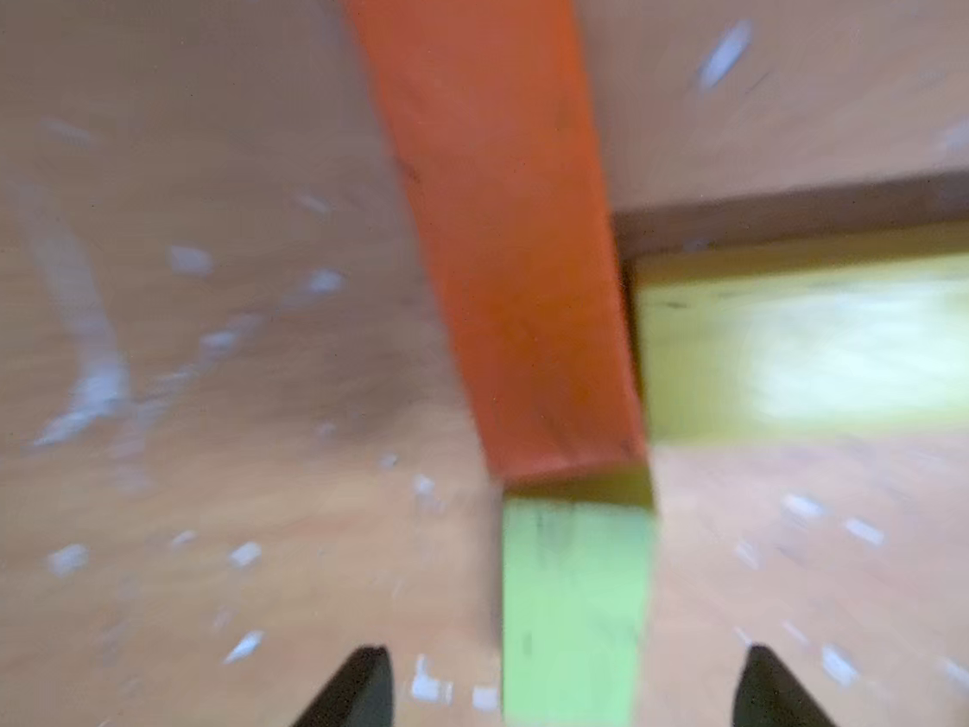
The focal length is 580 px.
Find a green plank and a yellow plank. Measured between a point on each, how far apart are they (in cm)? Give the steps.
Green plank: pixel (573, 613), depth ≈ 11.9 cm
Yellow plank: pixel (959, 336), depth ≈ 9.6 cm
Gap across the image ≈ 8.2 cm
Depth gap = 11.9 − 9.6 = 2.3 cm
Distance = √(gap across the image² + depth gap²) = √(8.2² + 2.3²) = 8.5 cm
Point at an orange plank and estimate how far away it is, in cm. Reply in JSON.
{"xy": [465, 137], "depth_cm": 8.3}
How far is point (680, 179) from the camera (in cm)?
9.8
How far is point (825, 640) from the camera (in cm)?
14.0
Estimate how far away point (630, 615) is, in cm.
11.8
